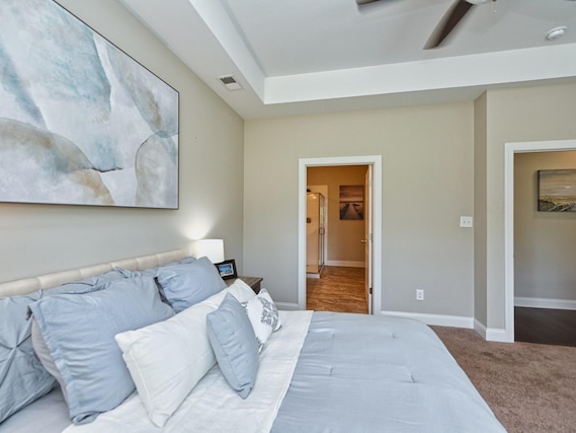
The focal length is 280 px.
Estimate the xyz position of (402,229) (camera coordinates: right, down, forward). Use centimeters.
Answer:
(139, 16, 335)

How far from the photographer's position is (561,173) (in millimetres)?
3754

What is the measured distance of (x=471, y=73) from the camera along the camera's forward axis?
9.04ft

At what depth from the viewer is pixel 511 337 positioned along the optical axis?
9.24 feet

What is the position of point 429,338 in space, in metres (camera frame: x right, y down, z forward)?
(0.82, 0.70, 1.60)

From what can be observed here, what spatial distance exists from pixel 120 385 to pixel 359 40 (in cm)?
295

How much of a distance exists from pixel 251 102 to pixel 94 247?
2.31 meters

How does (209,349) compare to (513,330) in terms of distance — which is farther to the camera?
(513,330)

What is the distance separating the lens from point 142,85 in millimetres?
1835

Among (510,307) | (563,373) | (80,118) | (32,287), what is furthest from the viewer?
(510,307)

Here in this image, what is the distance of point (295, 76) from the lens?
3140 mm

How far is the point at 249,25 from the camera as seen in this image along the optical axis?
7.55 feet

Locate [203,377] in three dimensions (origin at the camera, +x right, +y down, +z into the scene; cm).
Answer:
(-36, 68, 117)

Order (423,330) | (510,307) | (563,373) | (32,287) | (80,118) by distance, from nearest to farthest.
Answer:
(32,287) → (80,118) → (423,330) → (563,373) → (510,307)

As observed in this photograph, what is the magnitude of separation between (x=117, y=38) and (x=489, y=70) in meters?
3.22

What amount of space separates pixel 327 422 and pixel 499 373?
217 centimetres

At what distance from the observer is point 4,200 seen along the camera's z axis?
3.68 ft

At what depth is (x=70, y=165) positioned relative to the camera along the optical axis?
136cm

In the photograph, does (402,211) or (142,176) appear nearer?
(142,176)

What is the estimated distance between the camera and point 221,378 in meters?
1.16

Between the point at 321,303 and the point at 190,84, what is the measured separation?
3240 mm

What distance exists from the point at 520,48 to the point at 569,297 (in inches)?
131
